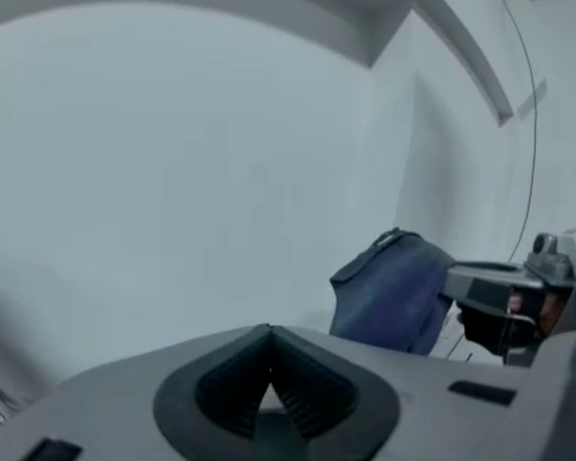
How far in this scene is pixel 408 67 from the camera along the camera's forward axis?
28.8cm

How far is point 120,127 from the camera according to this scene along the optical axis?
0.234 m

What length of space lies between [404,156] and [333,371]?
37.4 cm

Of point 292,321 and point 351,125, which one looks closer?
point 351,125

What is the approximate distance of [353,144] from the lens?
419 millimetres

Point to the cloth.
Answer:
[391,293]

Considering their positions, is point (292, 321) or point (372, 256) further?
point (292, 321)

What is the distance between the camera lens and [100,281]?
283 millimetres

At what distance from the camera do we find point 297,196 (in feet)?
1.314

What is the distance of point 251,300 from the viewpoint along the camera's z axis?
1.407 ft

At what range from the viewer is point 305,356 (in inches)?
3.11

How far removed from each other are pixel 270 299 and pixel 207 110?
1.309 feet

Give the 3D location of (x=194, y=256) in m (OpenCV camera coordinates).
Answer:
(-0.173, 0.048, 0.348)

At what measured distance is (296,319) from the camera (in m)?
0.500

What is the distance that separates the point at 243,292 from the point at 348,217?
0.289m

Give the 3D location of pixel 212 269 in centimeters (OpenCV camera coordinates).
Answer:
(-14.4, 7.6, 37.1)

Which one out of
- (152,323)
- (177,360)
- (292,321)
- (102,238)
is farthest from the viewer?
(292,321)

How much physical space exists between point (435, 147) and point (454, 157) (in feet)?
0.353
